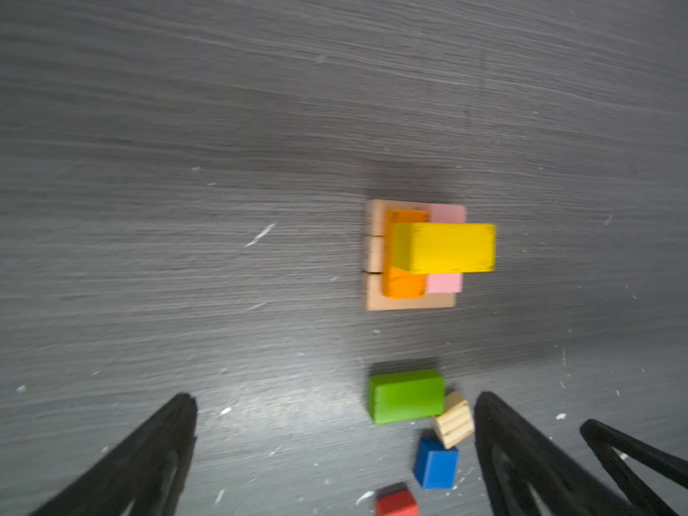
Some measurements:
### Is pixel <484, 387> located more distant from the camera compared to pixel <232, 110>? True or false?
True

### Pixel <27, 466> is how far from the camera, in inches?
Roughly 6.6 inches

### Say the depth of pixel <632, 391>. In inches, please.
Roughly 13.2 inches

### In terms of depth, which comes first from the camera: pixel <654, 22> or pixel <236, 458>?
Pixel <236, 458>

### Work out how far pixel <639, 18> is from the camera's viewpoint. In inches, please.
Roughly 11.6 inches

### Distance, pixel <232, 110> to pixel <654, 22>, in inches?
Roughly 17.1 inches

